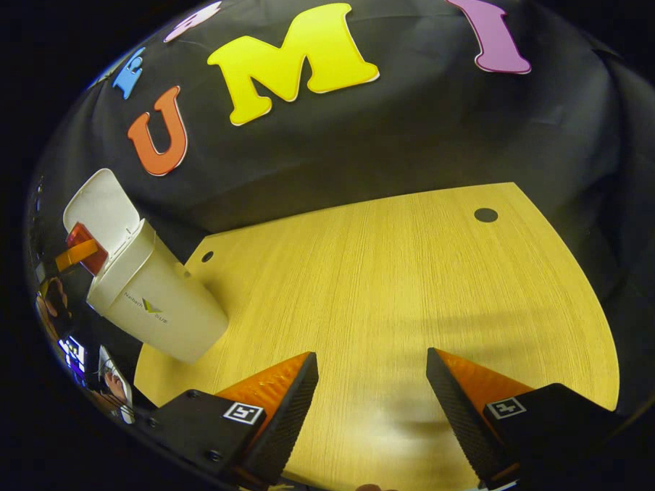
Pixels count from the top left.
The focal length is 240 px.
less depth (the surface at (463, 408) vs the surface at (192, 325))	The surface at (463, 408)
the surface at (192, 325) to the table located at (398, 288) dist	41.0 centimeters
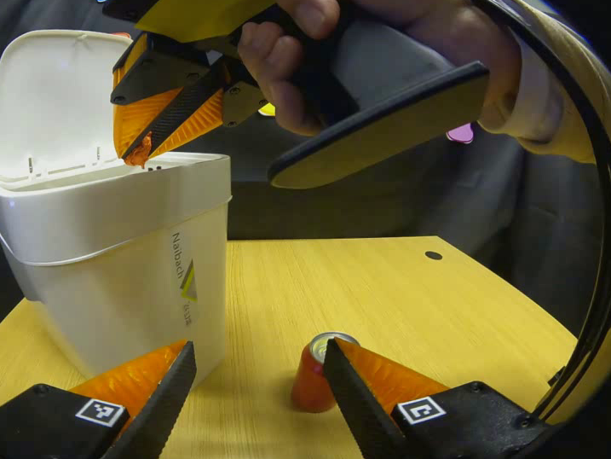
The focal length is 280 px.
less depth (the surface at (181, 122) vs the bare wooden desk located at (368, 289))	The surface at (181, 122)
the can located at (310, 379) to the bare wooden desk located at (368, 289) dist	32.9 centimeters
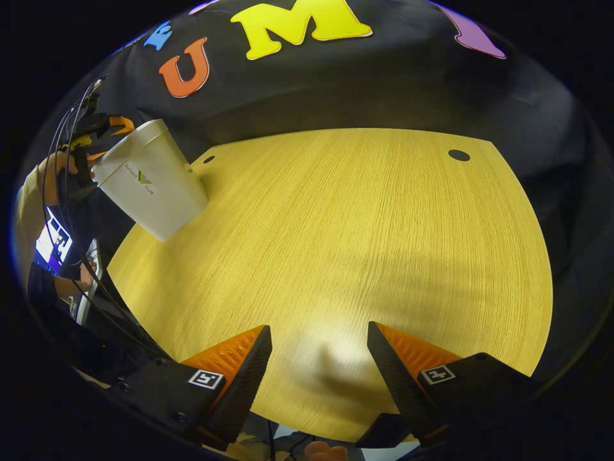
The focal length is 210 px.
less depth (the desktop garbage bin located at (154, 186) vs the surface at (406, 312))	The surface at (406, 312)
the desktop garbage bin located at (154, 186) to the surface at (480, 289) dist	62.4 centimeters
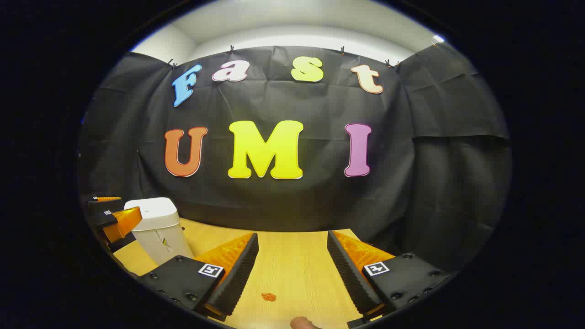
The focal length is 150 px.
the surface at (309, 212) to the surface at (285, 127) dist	49.0 centimeters
